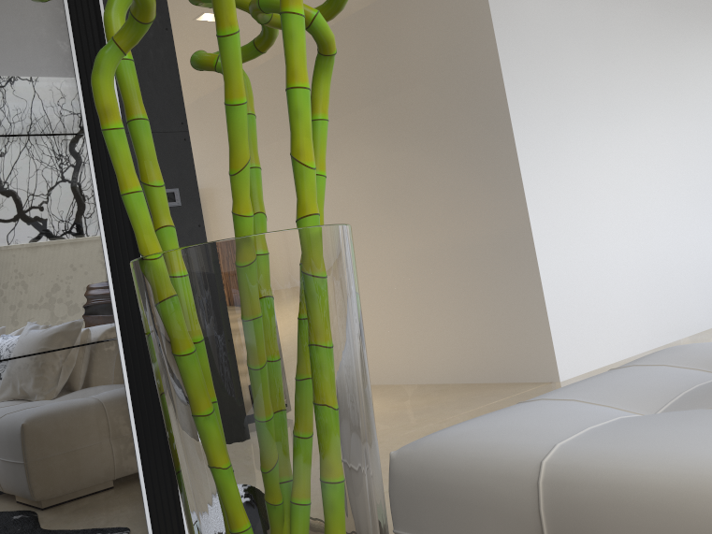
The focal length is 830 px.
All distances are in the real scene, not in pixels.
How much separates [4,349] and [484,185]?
365cm

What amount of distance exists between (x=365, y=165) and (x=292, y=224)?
1.10 meters

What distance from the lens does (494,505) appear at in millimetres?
1801

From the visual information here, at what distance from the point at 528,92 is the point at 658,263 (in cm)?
178

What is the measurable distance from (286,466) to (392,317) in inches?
230

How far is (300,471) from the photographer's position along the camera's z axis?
2.17 ft

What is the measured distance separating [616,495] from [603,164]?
4.80m

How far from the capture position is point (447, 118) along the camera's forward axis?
582cm

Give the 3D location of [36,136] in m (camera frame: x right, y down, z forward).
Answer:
(-1.16, -0.47, 2.92)

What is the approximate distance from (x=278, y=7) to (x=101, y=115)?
21 centimetres

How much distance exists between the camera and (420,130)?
6026mm

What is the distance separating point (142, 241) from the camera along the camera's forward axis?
691 millimetres

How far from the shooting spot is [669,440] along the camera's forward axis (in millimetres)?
1636

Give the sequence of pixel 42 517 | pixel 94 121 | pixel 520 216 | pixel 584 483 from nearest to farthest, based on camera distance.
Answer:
pixel 584 483 → pixel 42 517 → pixel 94 121 → pixel 520 216

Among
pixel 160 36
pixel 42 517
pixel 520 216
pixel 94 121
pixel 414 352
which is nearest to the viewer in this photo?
pixel 42 517

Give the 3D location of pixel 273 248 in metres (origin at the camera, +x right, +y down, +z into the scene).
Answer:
(-0.07, -0.01, 0.66)

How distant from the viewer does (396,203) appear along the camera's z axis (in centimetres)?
630

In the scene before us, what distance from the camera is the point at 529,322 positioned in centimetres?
553

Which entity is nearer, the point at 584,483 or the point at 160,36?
the point at 584,483

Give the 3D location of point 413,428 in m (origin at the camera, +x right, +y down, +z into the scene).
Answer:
(0.32, 0.90, 4.68)

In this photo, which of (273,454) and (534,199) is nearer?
(273,454)

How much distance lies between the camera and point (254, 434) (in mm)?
656

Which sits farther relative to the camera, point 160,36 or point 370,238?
point 370,238
